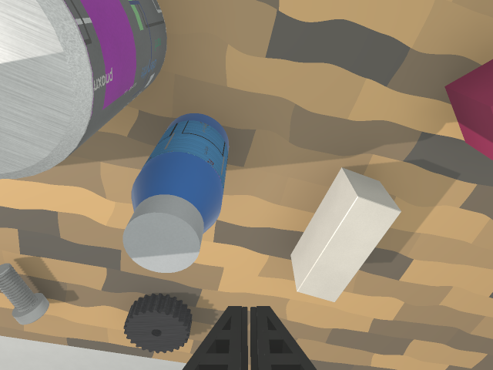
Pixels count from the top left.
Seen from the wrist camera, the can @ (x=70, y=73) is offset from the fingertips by 1.9 in left.
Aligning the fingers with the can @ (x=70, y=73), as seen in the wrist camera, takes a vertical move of 2.4 in up.
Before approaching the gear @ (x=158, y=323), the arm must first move 2.9 in left and 6.1 in down.
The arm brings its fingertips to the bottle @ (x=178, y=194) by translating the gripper 1.1 in left, 0.4 in up and 2.0 in forward.
